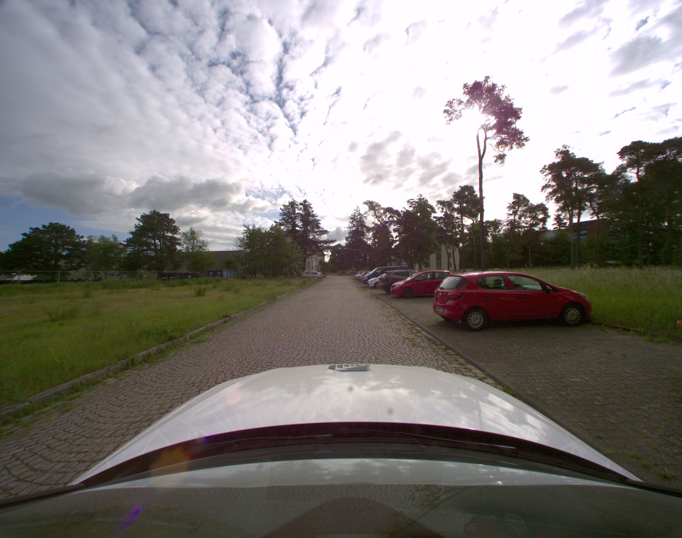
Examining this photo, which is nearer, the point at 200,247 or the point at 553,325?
the point at 553,325

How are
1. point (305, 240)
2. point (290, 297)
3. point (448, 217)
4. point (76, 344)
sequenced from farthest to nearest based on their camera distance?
point (448, 217) → point (305, 240) → point (290, 297) → point (76, 344)

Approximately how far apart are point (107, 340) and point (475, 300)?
811 centimetres

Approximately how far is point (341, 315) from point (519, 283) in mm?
5656

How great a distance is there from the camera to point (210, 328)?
7.45 meters

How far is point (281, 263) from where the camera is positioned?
4671 cm

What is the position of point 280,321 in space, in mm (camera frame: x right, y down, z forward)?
(-2051, 1660, 7976)

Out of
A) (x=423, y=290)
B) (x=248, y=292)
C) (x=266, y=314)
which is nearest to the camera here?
(x=266, y=314)

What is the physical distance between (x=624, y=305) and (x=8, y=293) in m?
33.8

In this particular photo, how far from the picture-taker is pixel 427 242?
2269 inches

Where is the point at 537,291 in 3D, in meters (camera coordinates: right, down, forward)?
(4.90, 0.61, 6.52)

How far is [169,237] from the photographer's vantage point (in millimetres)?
71971

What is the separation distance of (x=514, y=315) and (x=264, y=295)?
12.3 metres

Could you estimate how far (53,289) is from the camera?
20397 mm

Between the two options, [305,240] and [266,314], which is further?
[305,240]

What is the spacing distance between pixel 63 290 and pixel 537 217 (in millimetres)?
82717

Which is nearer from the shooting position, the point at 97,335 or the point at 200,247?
the point at 97,335

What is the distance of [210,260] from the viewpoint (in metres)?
77.3

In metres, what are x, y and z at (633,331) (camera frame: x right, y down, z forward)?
(6.38, 1.41, 5.66)

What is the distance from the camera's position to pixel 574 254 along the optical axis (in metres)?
49.5

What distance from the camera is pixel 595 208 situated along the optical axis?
43357 millimetres

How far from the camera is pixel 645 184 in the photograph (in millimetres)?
40262

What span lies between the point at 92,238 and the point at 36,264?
12529mm
